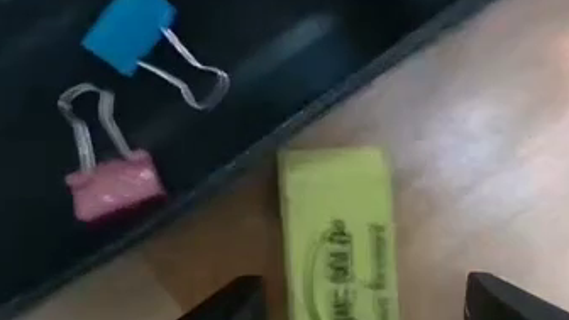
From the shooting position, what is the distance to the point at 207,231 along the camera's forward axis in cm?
10.9

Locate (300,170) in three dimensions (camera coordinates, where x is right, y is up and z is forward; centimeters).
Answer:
(0.3, -0.2, 10.6)

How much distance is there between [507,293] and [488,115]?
37mm

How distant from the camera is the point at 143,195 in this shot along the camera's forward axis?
10.3 cm

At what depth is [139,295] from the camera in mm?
109

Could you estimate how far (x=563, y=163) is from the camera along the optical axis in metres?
0.108

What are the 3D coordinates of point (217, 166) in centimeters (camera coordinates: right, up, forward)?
(-1.3, -0.2, 10.7)

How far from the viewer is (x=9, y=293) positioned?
108 millimetres

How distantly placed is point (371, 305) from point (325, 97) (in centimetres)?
4.1

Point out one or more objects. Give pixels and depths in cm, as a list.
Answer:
- pink binder clip [109, 190]: 10.4 cm
- blue binder clip [134, 26]: 10.4 cm

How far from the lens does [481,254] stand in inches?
4.26

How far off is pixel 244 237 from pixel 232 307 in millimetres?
24

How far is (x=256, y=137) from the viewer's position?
0.350ft

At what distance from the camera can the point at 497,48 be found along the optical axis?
109 mm

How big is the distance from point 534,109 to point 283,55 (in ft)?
0.169
